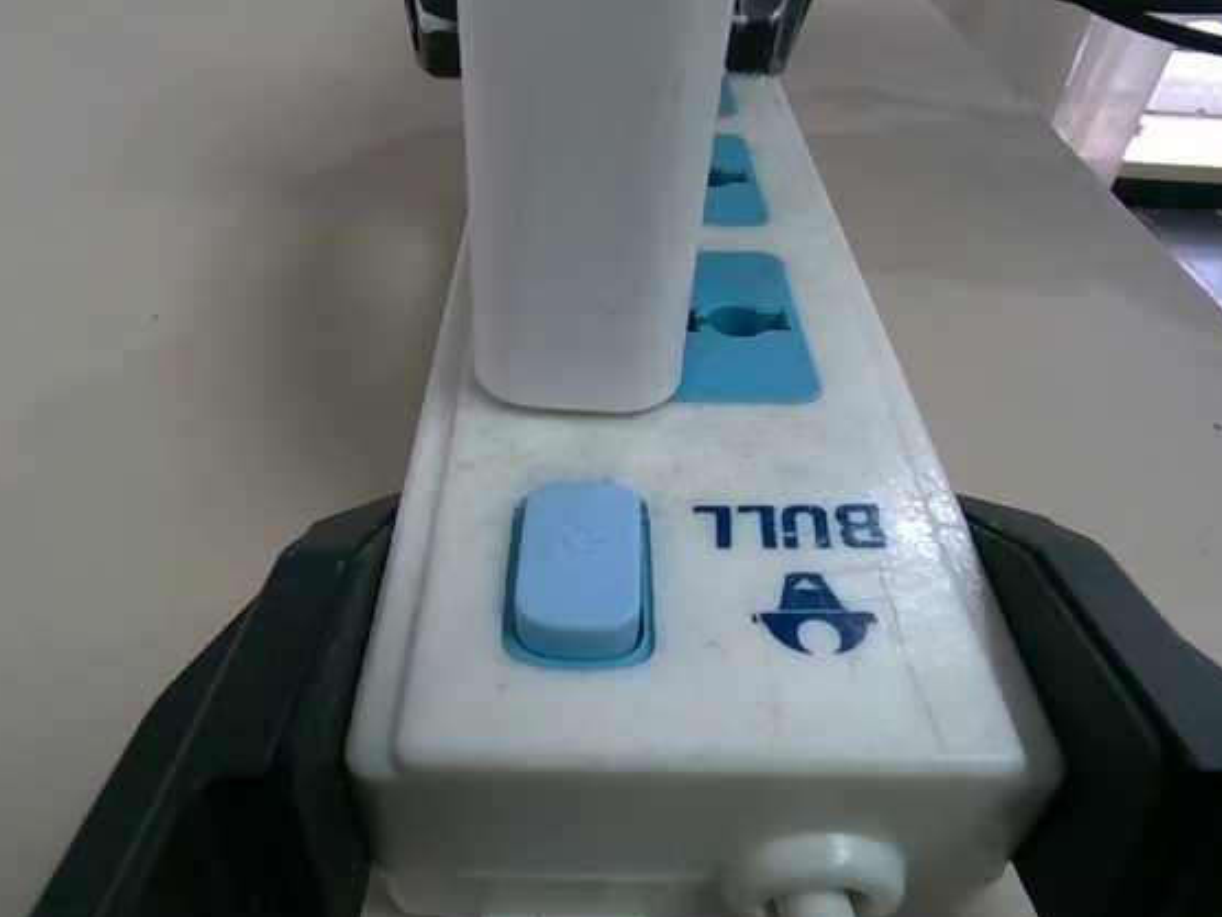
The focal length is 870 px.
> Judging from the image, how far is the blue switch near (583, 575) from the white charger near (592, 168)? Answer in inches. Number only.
1.4
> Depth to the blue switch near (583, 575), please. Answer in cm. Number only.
7.5
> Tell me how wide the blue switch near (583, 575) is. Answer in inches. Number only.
0.5
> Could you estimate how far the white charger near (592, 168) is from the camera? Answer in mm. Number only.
76
